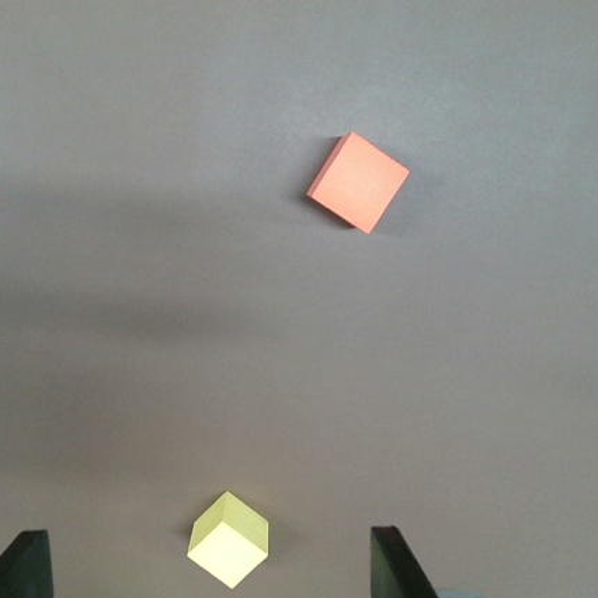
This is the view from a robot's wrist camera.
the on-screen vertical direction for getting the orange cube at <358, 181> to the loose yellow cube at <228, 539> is down
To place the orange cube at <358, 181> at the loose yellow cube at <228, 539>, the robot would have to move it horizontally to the left in the image.
